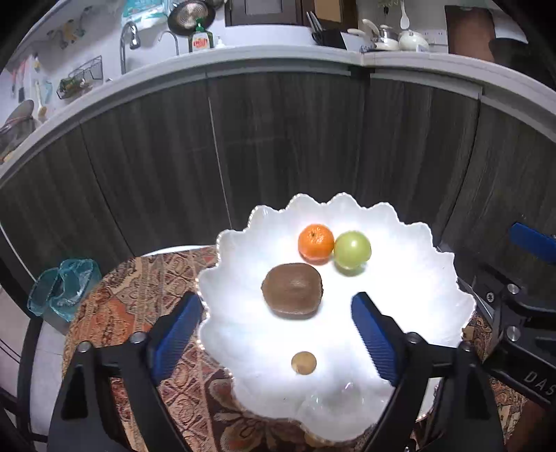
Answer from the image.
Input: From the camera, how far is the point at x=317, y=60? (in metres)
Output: Approximately 0.420 metres
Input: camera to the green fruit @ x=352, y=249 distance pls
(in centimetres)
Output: Approximately 23.0 centimetres
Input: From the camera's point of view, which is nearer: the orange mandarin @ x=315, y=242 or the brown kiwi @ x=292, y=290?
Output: The brown kiwi
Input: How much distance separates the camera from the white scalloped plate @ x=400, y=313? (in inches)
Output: Approximately 8.2 inches
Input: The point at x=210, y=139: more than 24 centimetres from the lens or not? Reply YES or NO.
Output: YES
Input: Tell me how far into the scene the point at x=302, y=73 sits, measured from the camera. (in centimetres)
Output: Approximately 44.3 centimetres
